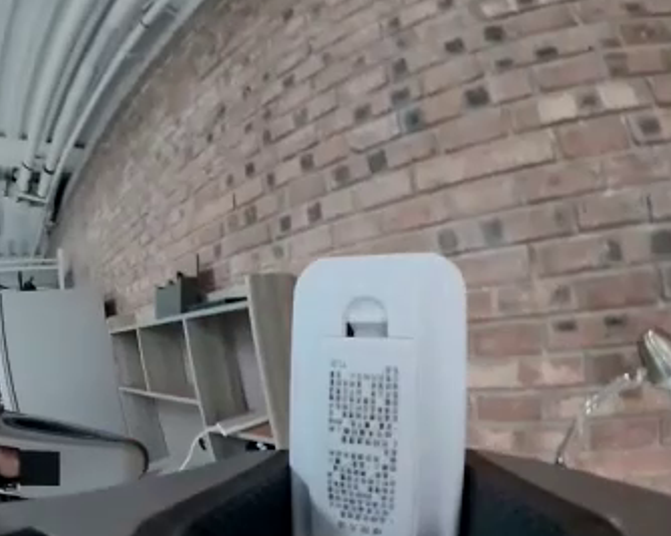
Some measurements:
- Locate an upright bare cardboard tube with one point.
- Not in the image.
